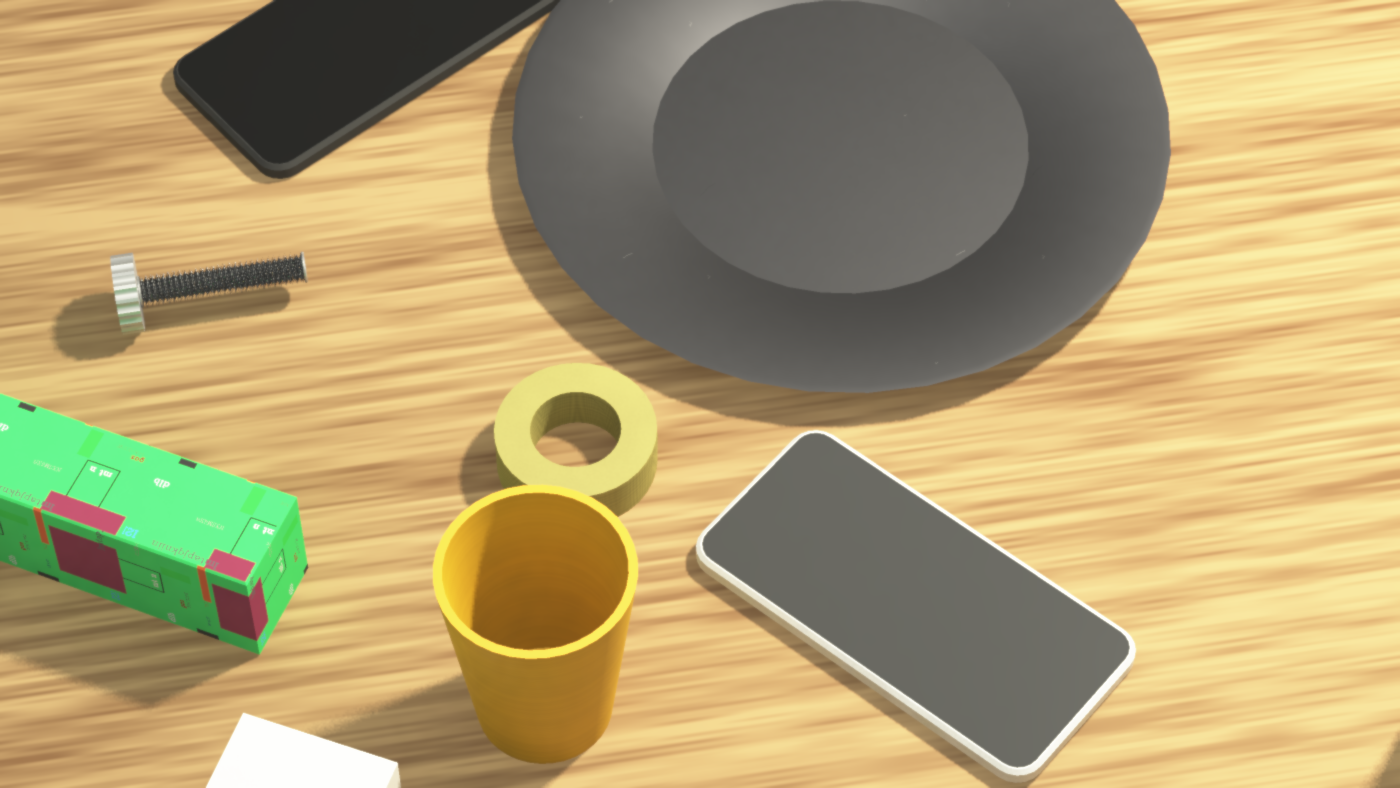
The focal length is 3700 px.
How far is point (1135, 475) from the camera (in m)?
1.305
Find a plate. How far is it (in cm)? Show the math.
Position in the image: (842, 176)
Edge pixels: (524, 196), (1163, 196)
Span in pixels = 1163 - 524 = 639 px
True span ~ 23.5 cm
Depth = focal length * true span / span in pixels = 3700 * 23.5 / 639 = 136.1 cm
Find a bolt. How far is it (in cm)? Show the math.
Position in the image: (192, 284)
Edge pixels: (115, 295), (305, 266)
Span in pixels = sqrt((305 - 115)**2 + (295 - 266)**2) = 192 px
True span ~ 6.9 cm
Depth = focal length * true span / span in pixels = 3700 * 6.9 / 192 = 133.0 cm
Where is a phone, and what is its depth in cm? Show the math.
Position in the image: (916, 605)
Edge pixels: (748, 485), (1085, 720)
Span in pixels = sqrt((1085 - 748)**2 + (720 - 485)**2) = 411 px
True span ~ 14.6 cm
Depth = focal length * true span / span in pixels = 3700 * 14.6 / 411 = 131.4 cm
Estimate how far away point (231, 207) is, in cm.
137.5
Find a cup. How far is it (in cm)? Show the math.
Position in the image: (538, 599)
Edge pixels: (439, 604), (625, 640)
Span in pixels = sqrt((625 - 439)**2 + (640 - 604)**2) = 189 px
True span ~ 6.1 cm
Depth = focal length * true span / span in pixels = 3700 * 6.1 / 189 = 119.4 cm
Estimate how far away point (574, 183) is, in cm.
136.5
